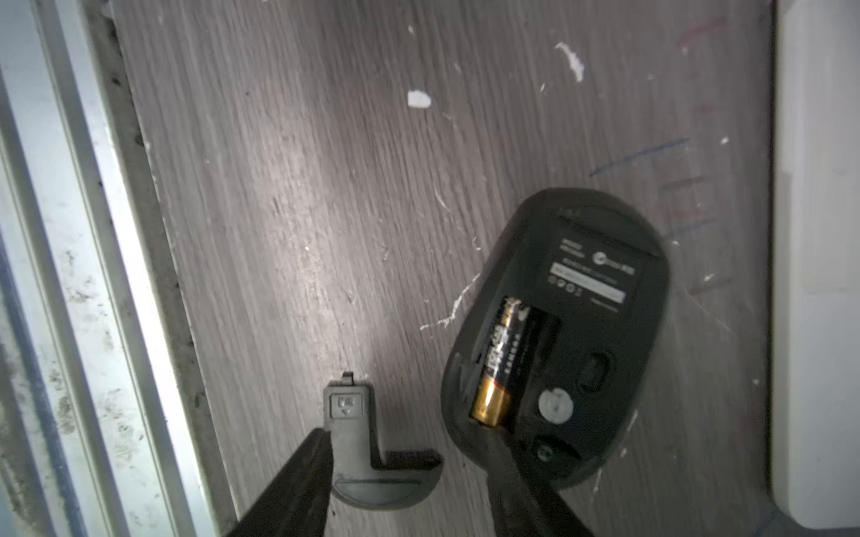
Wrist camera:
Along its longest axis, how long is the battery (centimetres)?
It's 3.9 centimetres long.
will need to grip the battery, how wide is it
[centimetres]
Approximately 1.2 centimetres.
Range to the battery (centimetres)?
I'd estimate 9.7 centimetres.
